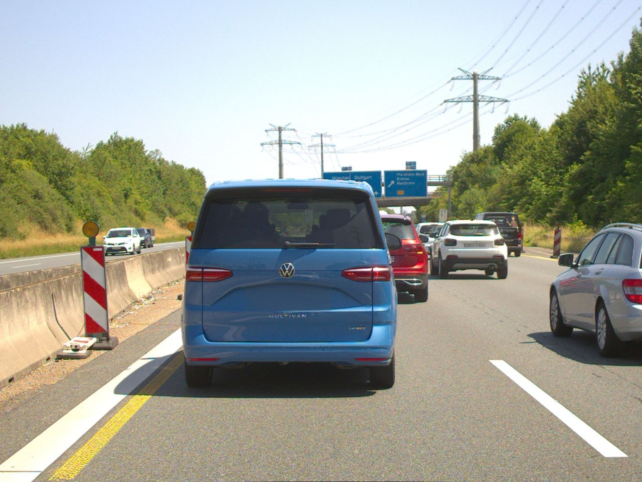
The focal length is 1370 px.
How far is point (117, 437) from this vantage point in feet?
31.6

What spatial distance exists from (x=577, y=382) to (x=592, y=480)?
4861 millimetres

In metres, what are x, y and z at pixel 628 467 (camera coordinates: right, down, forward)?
(1.88, 1.38, 8.41)

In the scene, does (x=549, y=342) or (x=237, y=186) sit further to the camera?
(x=549, y=342)

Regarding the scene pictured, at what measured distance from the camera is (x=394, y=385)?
11983mm

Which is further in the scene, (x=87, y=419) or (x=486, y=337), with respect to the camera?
(x=486, y=337)

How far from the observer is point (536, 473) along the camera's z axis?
27.1ft

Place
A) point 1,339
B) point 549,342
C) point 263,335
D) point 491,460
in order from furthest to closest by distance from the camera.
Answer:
point 549,342 → point 1,339 → point 263,335 → point 491,460

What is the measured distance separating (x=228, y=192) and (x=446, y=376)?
10.4 feet

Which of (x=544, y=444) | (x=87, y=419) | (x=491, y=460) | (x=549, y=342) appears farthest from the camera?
(x=549, y=342)

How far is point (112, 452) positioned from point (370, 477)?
6.52 ft

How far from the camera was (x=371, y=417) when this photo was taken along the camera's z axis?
10.6 metres

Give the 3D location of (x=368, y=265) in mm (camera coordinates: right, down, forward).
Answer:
(395, 202, 11554)

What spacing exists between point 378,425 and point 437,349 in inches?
234

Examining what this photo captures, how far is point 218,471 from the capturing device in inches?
330

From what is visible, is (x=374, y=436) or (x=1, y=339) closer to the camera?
(x=374, y=436)

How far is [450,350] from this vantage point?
52.4 ft

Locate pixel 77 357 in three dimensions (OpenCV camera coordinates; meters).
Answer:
(-2.61, 1.24, 14.81)

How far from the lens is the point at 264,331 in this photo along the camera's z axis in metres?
11.5

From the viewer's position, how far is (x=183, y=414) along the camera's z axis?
10.7m

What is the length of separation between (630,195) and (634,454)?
67.8 metres

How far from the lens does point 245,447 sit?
9232 millimetres

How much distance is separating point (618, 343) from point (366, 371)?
381 cm
